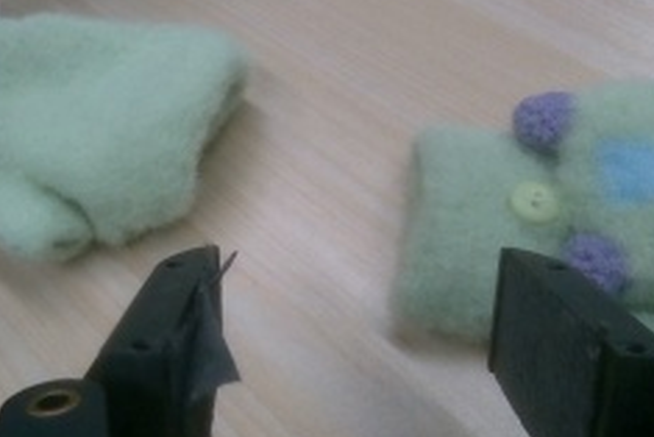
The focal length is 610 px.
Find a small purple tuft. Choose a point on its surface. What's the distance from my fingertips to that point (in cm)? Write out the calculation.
Where the fingertips would meet: pixel (350, 285), depth ≈ 11.2 cm
Small purple tuft: pixel (544, 115), depth ≈ 14.8 cm
Ahead = object depth - fingertip depth = 14.8 - 11.2 = 3.6 cm
Right of the fingertips ≈ 5.1 cm
Down from the fingertips ≈ -4.0 cm
Distance = sqrt(ahead^2 + right^2 + down^2) = sqrt(3.6^2 + 5.1^2 + (-4.0)^2) = 7.4 cm
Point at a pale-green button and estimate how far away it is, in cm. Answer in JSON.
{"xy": [535, 201], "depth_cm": 14.1}
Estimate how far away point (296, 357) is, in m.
0.148
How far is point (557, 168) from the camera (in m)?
0.143
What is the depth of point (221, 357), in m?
0.085
